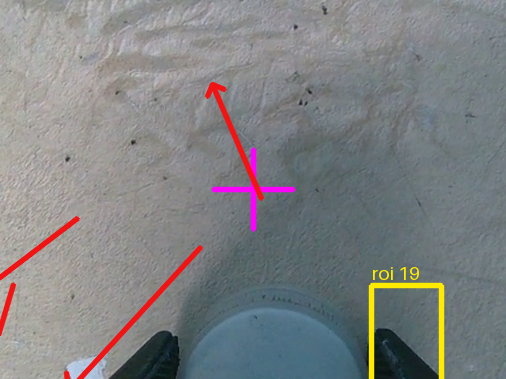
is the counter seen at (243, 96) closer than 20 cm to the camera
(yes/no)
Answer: Yes.
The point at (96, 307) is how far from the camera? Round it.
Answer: The point at (96, 307) is at a depth of 10 cm.
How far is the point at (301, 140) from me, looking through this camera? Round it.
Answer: The camera is separated from the point at (301, 140) by 10 cm.
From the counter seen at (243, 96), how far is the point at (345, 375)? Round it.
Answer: Between the counter seen at (243, 96) and the point at (345, 375), the distance is 6 cm.
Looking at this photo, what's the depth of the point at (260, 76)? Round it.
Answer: The distance from the camera to the point at (260, 76) is 10 cm.
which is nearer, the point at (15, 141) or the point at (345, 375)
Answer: In the comparison between the point at (15, 141) and the point at (345, 375), the closer to the camera is the point at (345, 375).
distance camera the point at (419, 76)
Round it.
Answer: Relative to the camera, the point at (419, 76) sits at a depth of 10 cm.
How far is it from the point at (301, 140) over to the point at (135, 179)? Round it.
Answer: A straight line from the point at (301, 140) to the point at (135, 179) would be 4 cm long.
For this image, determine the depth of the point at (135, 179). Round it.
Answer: From the lens, the point at (135, 179) is about 10 cm away.
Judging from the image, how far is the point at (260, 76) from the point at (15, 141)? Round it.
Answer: Between the point at (260, 76) and the point at (15, 141), the distance is 6 cm.
